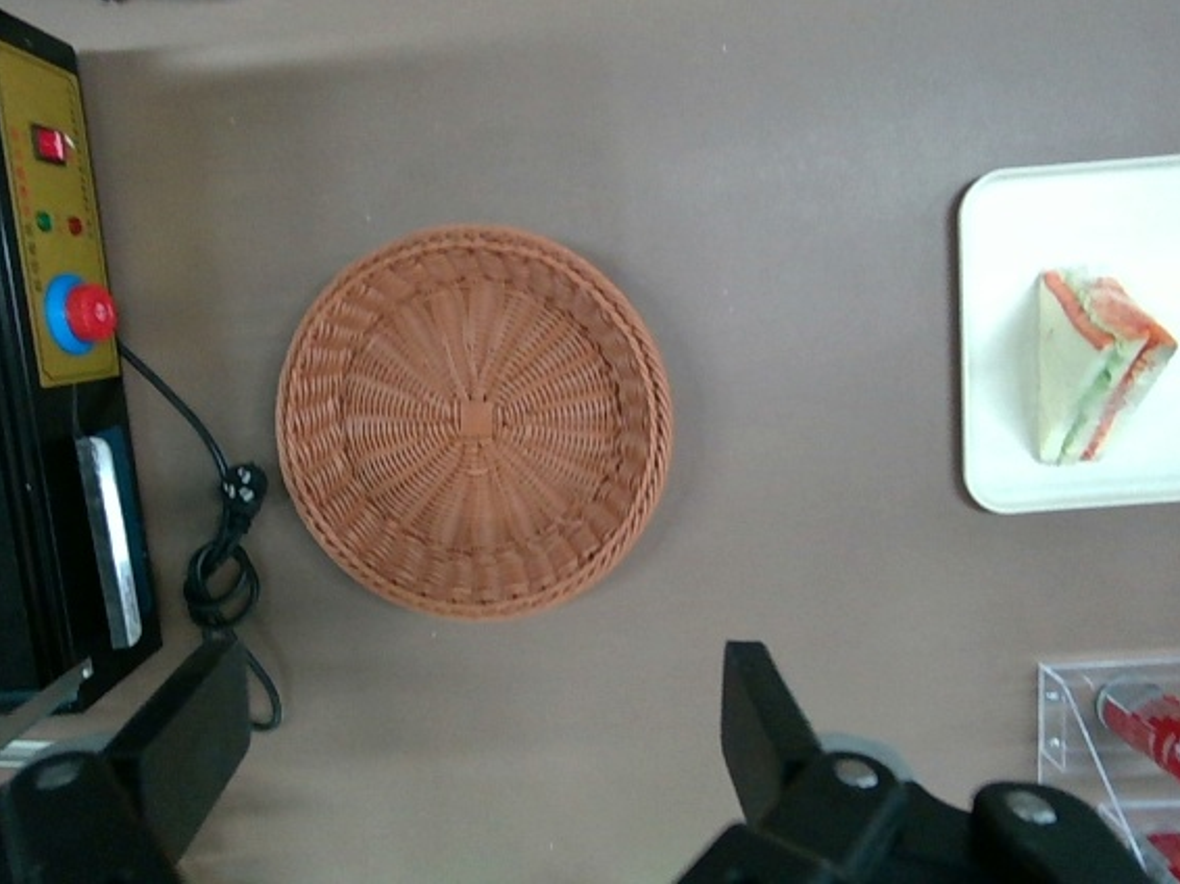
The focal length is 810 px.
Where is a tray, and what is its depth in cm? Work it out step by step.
Position in the image: (1047, 236)
Edge pixels: (1085, 163), (1085, 507)
Apparent size = 507 − 163 = 344 px
Physical size ≈ 26.6 cm
Distance = focal length × physical size / apparent size = 810 × 26.6 / 344 = 62.6 cm
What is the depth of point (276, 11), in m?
0.616
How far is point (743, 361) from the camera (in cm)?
63.6
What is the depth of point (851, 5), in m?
0.602
